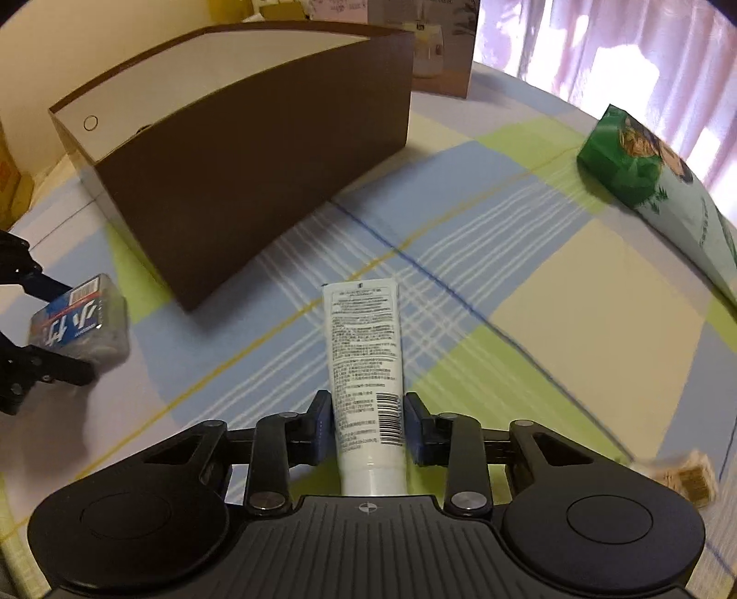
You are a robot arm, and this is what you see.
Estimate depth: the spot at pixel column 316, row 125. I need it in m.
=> Approx. 0.193 m
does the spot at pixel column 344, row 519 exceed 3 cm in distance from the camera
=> Yes
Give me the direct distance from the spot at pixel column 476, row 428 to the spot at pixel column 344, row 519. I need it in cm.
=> Approx. 5.0 cm
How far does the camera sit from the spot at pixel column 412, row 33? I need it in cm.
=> Approx. 19.6 cm
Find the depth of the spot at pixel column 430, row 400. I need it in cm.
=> Approx. 17.2 cm
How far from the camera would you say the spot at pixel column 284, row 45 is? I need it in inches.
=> Approx. 10.8 in
